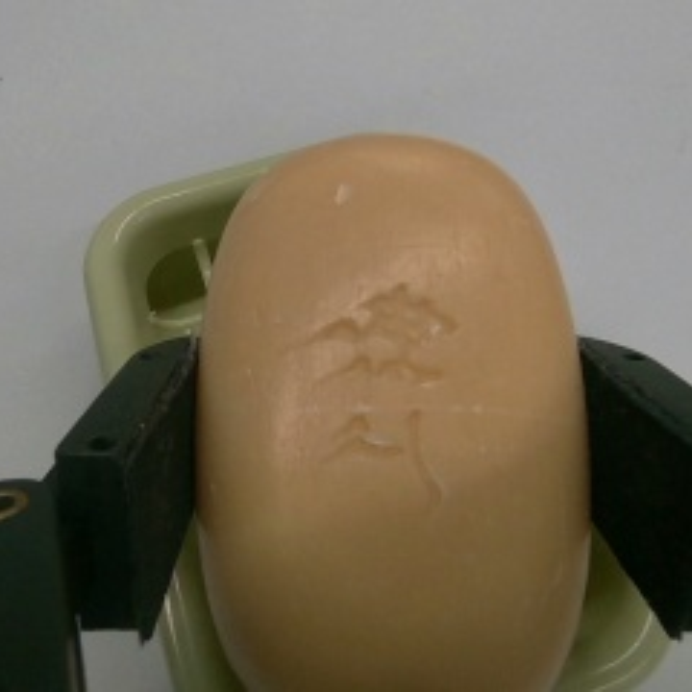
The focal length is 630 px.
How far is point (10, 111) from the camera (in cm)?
19.7
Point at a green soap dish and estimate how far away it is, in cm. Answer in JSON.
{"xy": [154, 246], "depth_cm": 14.2}
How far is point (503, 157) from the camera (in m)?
0.186
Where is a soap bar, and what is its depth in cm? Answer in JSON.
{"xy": [390, 451], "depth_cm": 7.6}
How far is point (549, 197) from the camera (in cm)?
17.9
